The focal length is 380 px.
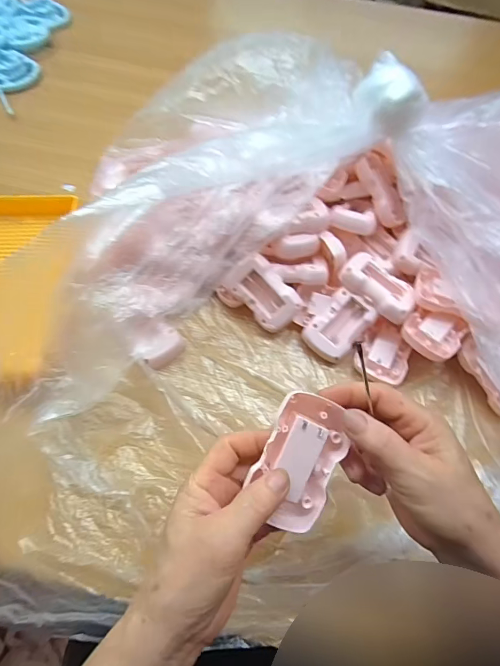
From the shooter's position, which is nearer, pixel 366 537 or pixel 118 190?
pixel 118 190

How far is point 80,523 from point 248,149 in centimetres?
35.5

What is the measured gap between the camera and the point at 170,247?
36.9 cm

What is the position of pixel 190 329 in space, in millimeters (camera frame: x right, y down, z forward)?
(-68, -4, 437)

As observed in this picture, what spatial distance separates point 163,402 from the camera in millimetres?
375

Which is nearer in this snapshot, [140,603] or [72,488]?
[140,603]

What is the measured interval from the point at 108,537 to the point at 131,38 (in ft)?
2.993

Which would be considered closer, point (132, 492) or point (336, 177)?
point (132, 492)

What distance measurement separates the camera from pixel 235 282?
42.0cm

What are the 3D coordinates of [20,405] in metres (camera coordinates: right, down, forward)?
(-0.186, 0.059, 0.309)

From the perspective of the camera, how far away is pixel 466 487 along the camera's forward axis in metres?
0.226

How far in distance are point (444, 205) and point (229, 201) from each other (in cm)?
21.9

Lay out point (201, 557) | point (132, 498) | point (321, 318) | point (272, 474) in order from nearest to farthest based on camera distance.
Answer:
point (201, 557) < point (272, 474) < point (132, 498) < point (321, 318)

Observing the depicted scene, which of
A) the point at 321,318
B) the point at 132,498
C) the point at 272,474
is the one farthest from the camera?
the point at 321,318

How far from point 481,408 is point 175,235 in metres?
0.367

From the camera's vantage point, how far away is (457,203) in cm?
38.4

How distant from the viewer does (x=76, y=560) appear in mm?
300

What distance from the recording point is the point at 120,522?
1.106ft

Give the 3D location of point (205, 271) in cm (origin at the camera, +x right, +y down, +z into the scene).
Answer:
(-4.5, -6.2, 38.3)

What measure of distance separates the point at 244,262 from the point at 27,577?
1.081ft

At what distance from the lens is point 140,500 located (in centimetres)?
33.7

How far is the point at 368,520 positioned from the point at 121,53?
3.001 feet

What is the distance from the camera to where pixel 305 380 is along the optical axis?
0.414m
